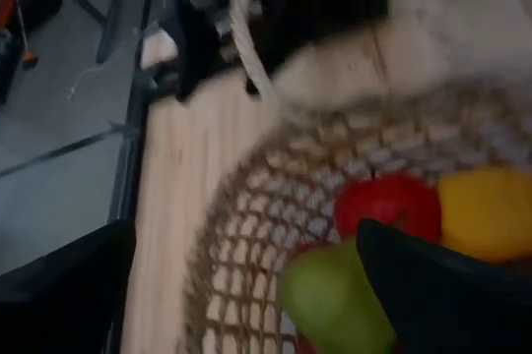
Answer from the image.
Estimate how much forward motion is left before the fingertips draw even with the red fruit at pixel (387, 205).
118 mm.
Estimate how far the red fruit at pixel (387, 205) sits to the left or right of the gripper tips.
110 mm right.
